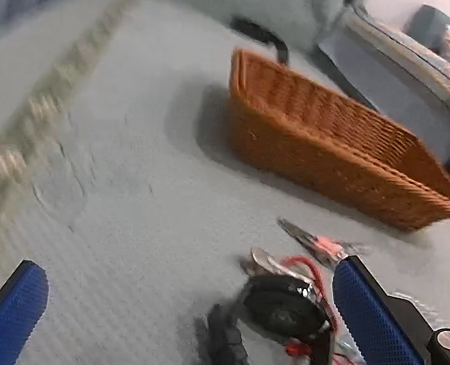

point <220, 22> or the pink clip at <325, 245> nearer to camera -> The pink clip at <325, 245>
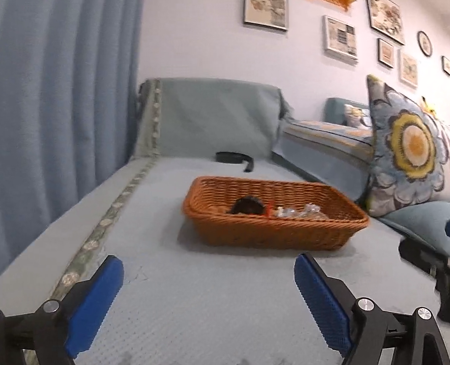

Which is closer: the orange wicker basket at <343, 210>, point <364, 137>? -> The orange wicker basket at <343, 210>
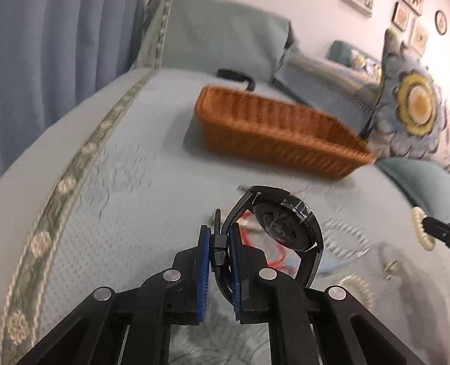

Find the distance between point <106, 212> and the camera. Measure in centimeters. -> 19.7 cm
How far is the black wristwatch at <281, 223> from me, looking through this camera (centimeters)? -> 11.9 cm
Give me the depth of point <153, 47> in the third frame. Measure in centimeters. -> 94.9 cm
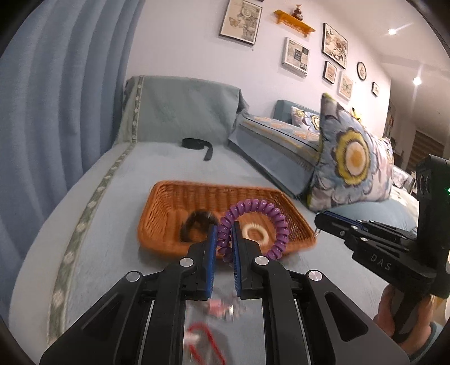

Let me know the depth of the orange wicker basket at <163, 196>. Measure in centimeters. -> 34.6 cm
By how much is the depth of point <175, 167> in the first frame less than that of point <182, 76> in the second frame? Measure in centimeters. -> 100.6 cm
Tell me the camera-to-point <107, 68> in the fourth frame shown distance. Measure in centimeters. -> 61.6 cm
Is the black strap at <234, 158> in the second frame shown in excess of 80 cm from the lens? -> Yes
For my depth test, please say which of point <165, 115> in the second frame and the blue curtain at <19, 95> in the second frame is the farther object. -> Point <165, 115> in the second frame
